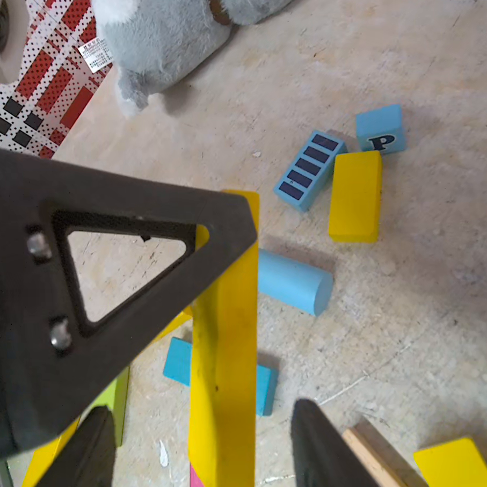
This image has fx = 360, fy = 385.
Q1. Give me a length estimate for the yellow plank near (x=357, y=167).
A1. around 6.3cm

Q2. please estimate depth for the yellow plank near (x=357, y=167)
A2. around 26.1cm

